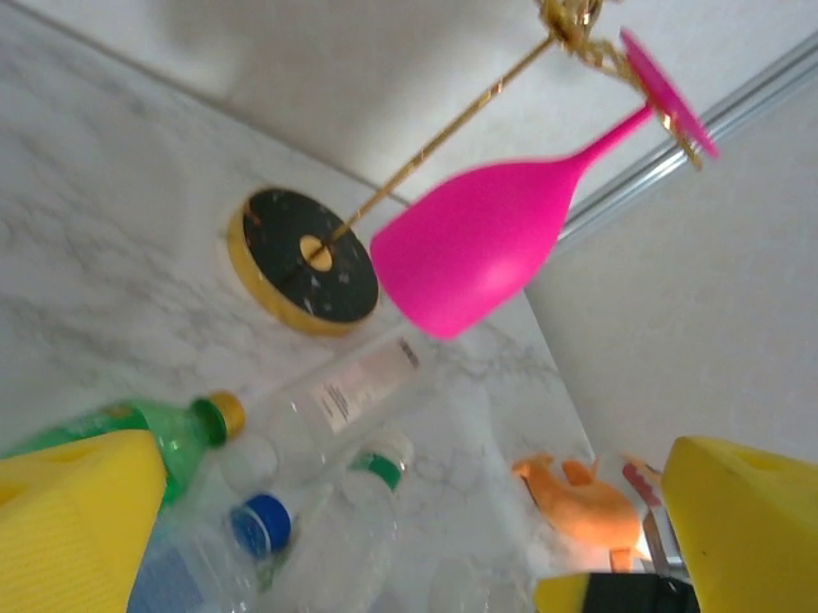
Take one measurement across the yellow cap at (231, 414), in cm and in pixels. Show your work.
Actual size ≈ 2.6 cm
Endpoints: (220, 391), (239, 431)
Size in pixels = sqrt((239 - 220)^2 + (431 - 391)^2) = 44 px
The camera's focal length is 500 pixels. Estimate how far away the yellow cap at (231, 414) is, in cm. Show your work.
Depth = focal length * actual size / size in pixels = 500 * 2.6 / 44 = 29.5 cm
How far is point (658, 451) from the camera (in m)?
0.693
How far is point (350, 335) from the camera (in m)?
0.467
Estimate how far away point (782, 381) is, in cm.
61.3
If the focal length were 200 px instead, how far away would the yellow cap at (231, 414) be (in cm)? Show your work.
Depth = focal length * actual size / size in pixels = 200 * 2.6 / 44 = 11.8 cm
